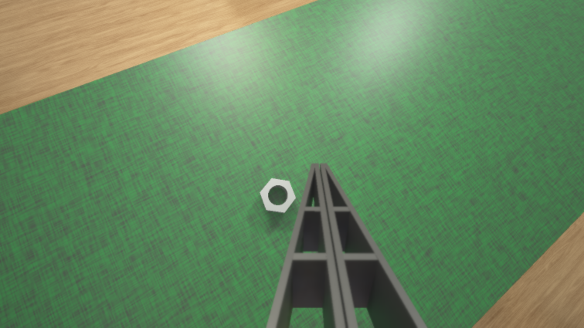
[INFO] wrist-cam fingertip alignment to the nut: left: 3.0 centimeters; down: 12.4 centimeters
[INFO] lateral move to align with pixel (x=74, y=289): left: 24.6 centimeters
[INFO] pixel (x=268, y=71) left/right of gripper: left
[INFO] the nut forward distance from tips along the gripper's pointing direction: 15.7 centimeters
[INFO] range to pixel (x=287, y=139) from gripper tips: 24.0 centimeters
